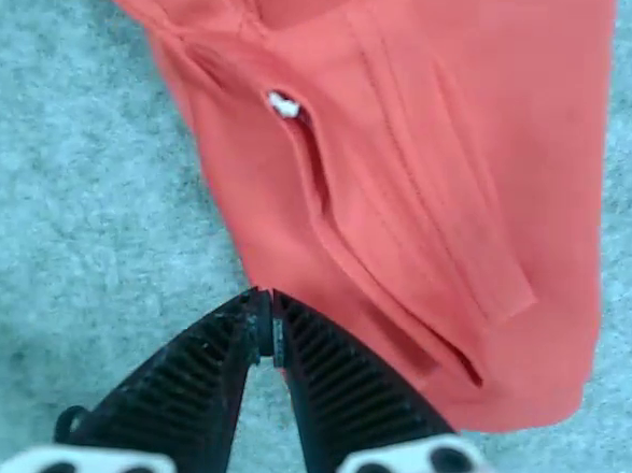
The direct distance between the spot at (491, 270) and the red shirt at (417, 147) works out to 0.050 metres.
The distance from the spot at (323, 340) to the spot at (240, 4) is 0.086 metres.
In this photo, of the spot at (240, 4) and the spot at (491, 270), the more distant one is the spot at (491, 270).
